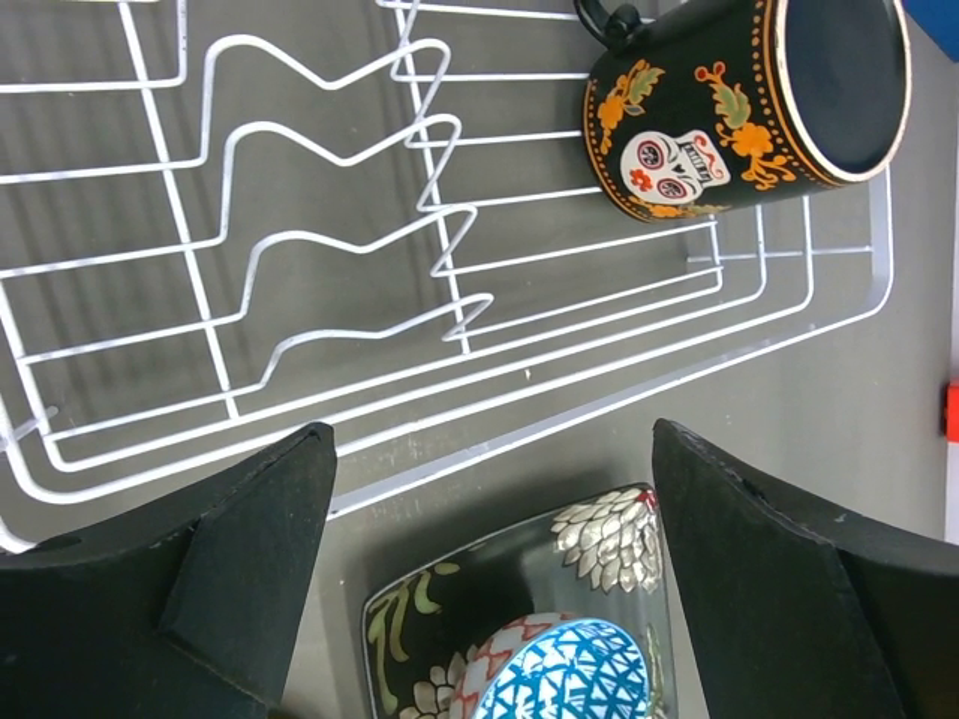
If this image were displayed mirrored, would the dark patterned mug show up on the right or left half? left
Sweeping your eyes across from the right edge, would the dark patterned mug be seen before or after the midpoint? before
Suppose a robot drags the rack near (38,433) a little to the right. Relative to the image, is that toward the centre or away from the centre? toward the centre
